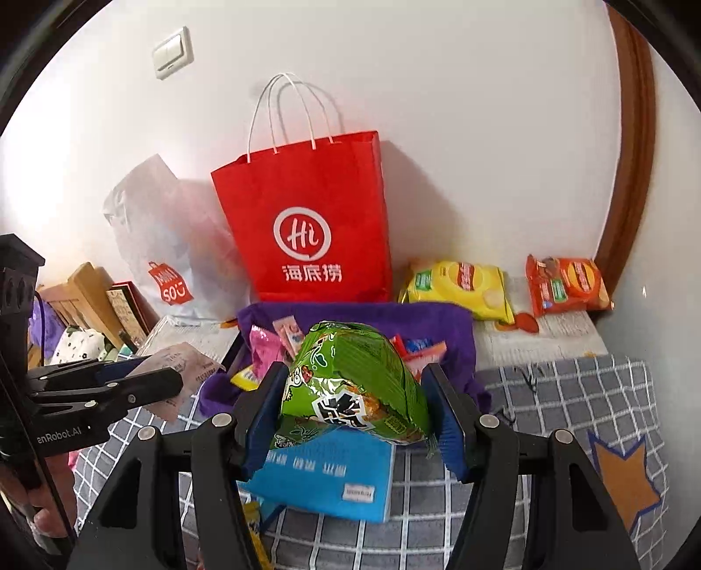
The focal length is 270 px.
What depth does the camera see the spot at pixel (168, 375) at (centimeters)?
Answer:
It's roughly 13.3 centimeters from the lens.
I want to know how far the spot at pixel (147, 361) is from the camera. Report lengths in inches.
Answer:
5.9 inches or so.
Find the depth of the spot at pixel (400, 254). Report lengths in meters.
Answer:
0.484 meters from the camera.
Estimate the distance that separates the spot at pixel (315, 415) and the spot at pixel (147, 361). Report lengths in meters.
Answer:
They're about 0.154 meters apart.
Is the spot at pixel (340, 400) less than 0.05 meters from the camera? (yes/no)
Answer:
no
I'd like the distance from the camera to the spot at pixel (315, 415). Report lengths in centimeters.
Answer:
8.1 centimeters, roughly.
